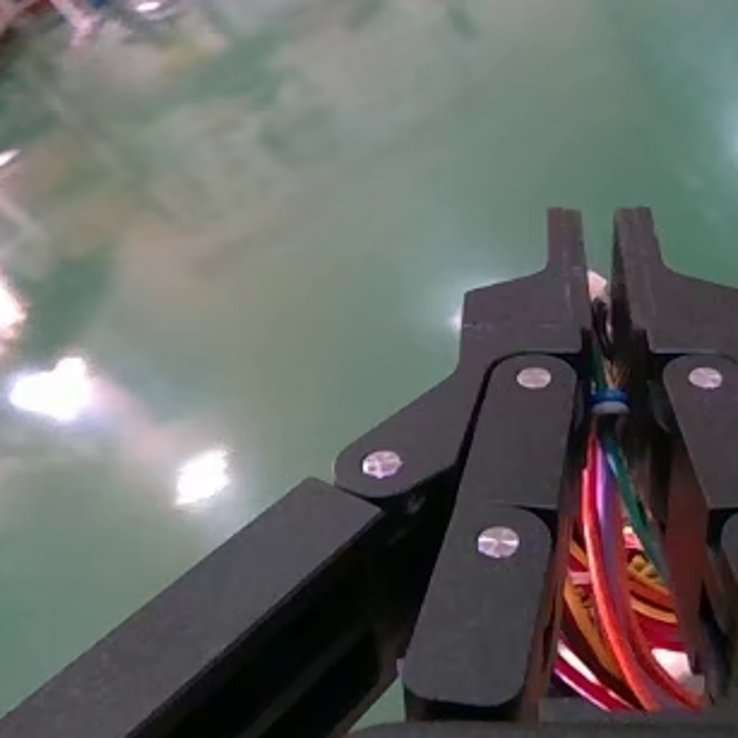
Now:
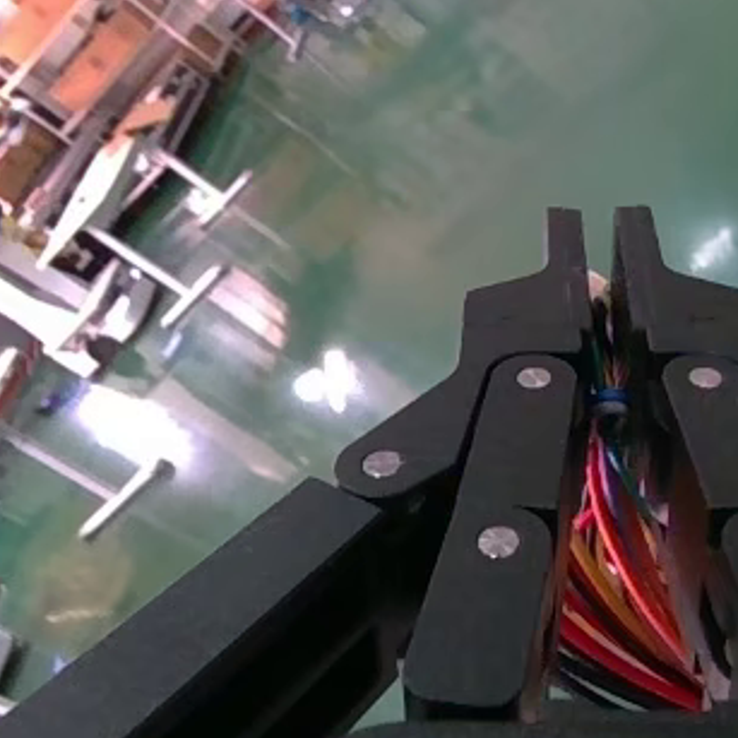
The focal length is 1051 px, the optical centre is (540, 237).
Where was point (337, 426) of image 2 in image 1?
[60, 436]
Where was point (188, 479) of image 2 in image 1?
out of view
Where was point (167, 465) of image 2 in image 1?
out of view
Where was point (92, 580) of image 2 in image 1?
out of view
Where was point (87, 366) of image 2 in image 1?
out of view
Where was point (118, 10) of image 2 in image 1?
out of view
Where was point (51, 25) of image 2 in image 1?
out of view
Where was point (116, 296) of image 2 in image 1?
out of view
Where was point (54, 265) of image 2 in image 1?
out of view
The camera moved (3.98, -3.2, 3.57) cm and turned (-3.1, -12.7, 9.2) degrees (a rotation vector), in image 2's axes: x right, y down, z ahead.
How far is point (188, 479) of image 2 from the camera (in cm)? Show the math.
Same point in image 1: out of view, so can't triangulate
Depth by eye ≈ 342.9 cm
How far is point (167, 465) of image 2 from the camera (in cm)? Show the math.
Same point in image 1: out of view, so can't triangulate
Depth by eye ≈ 357.3 cm
